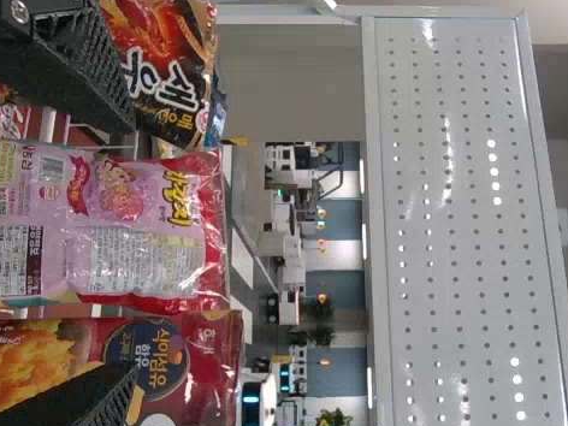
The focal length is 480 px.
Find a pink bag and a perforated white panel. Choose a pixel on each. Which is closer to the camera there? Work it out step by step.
Pink bag: at (100, 223), depth ≈ 39.7 cm
Perforated white panel: at (461, 272), depth ≈ 46.2 cm
Compare the depths: 39.7 < 46.2
Answer: pink bag
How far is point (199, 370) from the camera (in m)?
0.416
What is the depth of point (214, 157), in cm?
50.3
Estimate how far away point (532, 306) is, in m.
0.455
